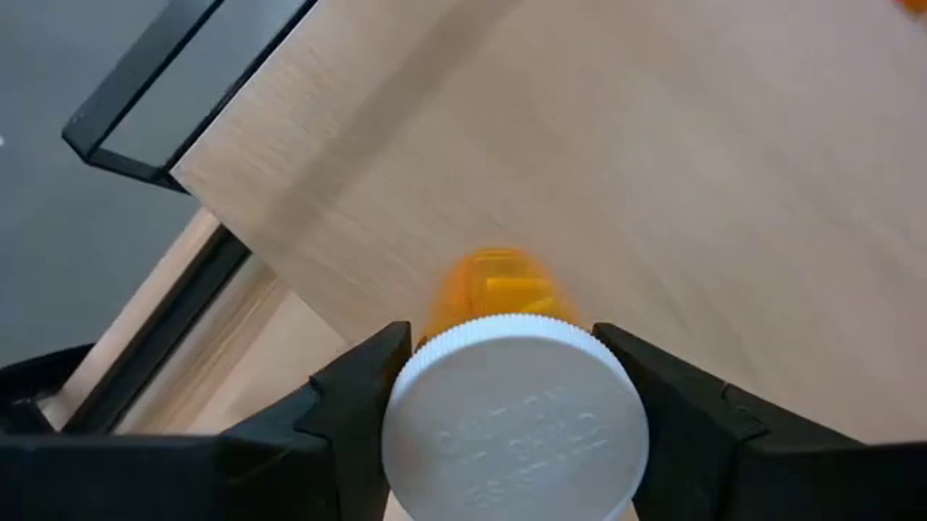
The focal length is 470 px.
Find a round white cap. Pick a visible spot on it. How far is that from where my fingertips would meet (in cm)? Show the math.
Where the fingertips would meet: pixel (509, 346), depth ~ 11.0 cm
Round white cap: pixel (514, 421), depth ~ 7.5 cm
Forward = object depth - fingertip depth = 7.5 - 11.0 = -3.5 cm
Right of the fingertips ~ -0.2 cm
Down from the fingertips ~ 0.6 cm
Distance = sqrt(forward**2 + right**2 + down**2) = sqrt((-3.5)**2 + (-0.2)**2 + 0.6**2) = 3.6 cm
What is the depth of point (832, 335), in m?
0.148
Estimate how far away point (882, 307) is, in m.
0.146
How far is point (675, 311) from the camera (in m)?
0.150
